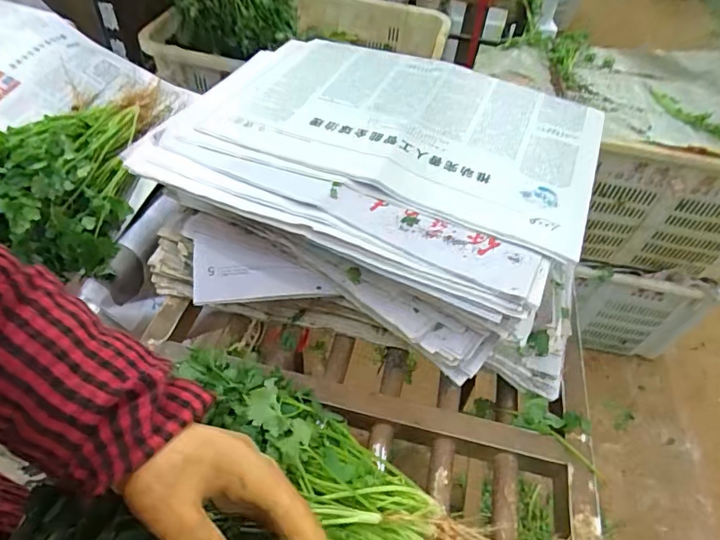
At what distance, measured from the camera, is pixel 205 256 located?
0.502 m

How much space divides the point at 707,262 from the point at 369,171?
3.720 ft

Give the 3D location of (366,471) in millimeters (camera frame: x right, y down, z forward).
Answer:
(5, 159, 386)

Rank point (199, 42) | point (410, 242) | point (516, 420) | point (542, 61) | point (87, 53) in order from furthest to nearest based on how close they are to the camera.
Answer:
point (542, 61), point (199, 42), point (87, 53), point (516, 420), point (410, 242)

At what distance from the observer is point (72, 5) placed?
1.161 meters

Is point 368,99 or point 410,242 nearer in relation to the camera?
point 410,242

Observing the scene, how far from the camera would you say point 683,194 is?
1.073 m

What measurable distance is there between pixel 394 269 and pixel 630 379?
137.6cm

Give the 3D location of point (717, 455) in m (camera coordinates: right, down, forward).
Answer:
(1.004, 0.521, 1.374)

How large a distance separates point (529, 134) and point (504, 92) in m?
0.083

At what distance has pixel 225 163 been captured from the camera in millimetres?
476

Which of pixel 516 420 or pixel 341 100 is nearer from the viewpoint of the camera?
pixel 516 420

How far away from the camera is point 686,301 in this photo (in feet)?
4.319

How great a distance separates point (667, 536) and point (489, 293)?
1.205 meters

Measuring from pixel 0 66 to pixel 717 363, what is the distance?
6.527ft

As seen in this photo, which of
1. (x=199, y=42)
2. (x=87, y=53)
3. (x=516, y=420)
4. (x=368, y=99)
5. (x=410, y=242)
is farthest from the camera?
(x=199, y=42)

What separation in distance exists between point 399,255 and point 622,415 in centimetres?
129.4

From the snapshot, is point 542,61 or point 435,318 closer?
point 435,318

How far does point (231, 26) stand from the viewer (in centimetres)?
96.7

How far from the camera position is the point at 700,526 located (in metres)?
1.226

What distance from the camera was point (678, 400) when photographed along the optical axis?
4.862ft

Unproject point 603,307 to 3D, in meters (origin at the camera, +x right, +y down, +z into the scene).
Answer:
(0.680, 0.105, 1.367)

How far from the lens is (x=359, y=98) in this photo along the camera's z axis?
54.6 centimetres
